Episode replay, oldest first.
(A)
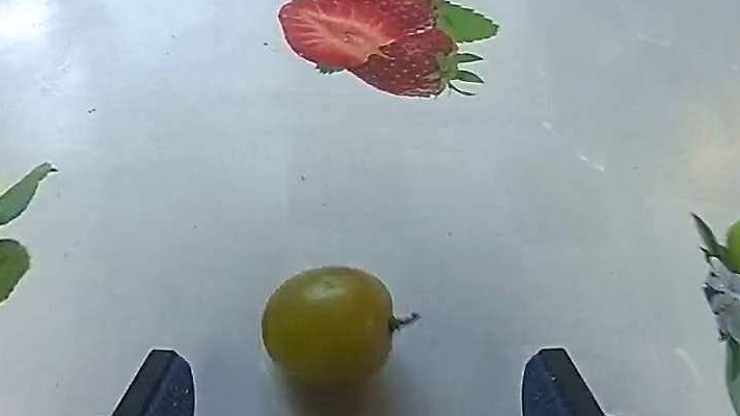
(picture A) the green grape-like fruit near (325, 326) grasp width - 28 millimeters.
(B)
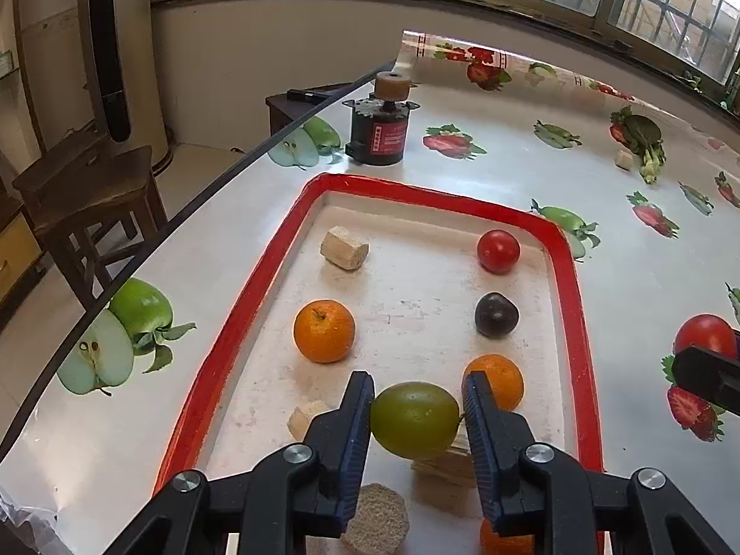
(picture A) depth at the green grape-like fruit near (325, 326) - 124 millimeters.
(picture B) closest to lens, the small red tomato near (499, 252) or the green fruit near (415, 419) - The green fruit.
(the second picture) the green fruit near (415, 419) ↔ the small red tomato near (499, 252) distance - 180 millimeters.
